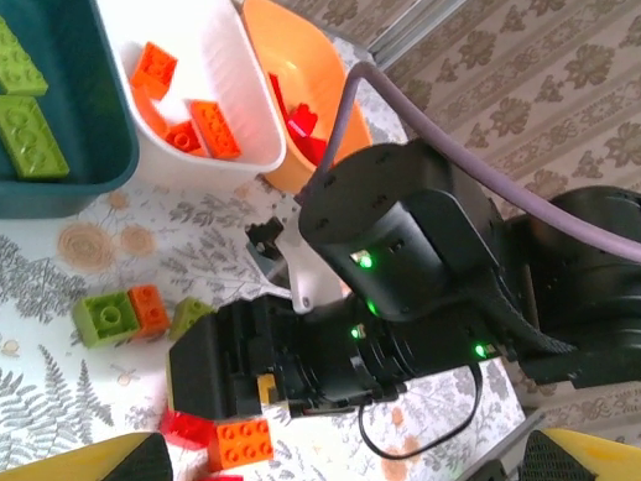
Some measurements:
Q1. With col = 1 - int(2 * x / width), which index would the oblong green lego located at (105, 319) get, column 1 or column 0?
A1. Column 1.

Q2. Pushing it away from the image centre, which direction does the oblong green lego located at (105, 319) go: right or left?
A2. Left.

